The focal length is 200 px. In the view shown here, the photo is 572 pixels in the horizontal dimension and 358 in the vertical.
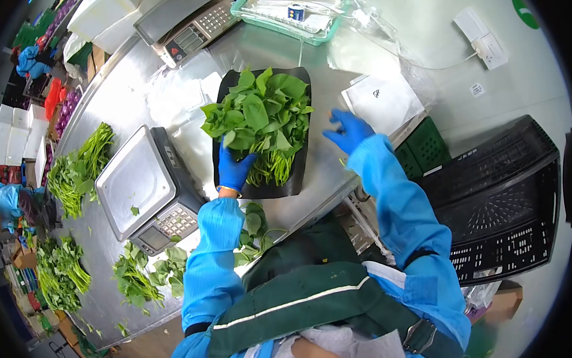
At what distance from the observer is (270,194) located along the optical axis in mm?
557

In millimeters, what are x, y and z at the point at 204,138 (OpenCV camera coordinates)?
(-245, -122, 555)

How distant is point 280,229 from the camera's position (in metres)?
0.57

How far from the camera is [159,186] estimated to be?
0.45 metres

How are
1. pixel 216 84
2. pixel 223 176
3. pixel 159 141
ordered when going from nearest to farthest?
pixel 223 176, pixel 159 141, pixel 216 84

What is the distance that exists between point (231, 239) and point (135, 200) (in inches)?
13.92

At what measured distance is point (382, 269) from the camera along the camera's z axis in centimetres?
19.9

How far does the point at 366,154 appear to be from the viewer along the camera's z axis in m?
0.32

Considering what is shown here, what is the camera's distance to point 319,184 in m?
0.56

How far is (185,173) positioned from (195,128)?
0.484ft

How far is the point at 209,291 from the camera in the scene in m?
0.29

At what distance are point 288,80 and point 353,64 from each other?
0.918ft

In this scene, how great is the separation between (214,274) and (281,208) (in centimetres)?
29.4

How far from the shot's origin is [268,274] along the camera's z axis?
357mm

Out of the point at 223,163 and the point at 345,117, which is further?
the point at 223,163

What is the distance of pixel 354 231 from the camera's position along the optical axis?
51.29 inches

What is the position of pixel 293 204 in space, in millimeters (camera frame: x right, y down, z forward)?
(22, 72, 564)

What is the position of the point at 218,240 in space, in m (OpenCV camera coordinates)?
(-0.129, 0.119, 0.355)

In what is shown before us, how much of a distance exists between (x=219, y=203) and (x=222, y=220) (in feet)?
0.12

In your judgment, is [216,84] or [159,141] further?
[216,84]

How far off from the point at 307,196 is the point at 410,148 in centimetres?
48.2

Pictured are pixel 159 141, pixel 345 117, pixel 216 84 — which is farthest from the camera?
pixel 216 84
